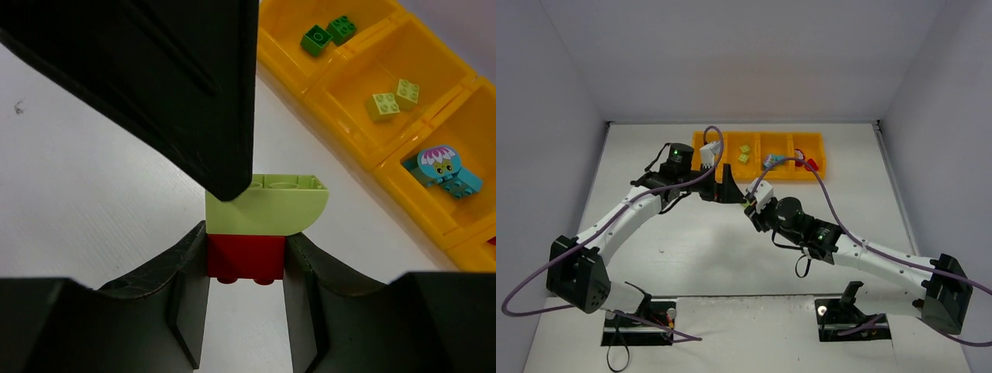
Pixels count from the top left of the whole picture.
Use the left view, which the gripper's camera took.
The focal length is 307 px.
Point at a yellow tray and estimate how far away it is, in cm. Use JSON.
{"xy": [348, 84], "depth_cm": 42.5}
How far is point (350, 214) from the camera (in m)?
0.36
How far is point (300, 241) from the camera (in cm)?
11.3
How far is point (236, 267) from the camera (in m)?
0.12
